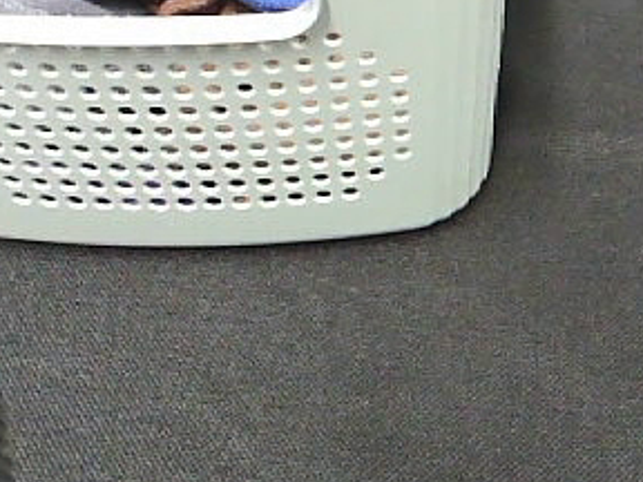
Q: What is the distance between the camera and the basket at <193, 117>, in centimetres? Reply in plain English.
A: Seen from the camera, the basket at <193, 117> lies at a depth of 37.7 centimeters.
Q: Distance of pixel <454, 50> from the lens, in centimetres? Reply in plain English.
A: Pixel <454, 50> is at a depth of 36.5 centimeters.
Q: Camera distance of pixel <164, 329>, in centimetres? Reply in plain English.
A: Pixel <164, 329> appears at a camera distance of 43.0 centimeters.
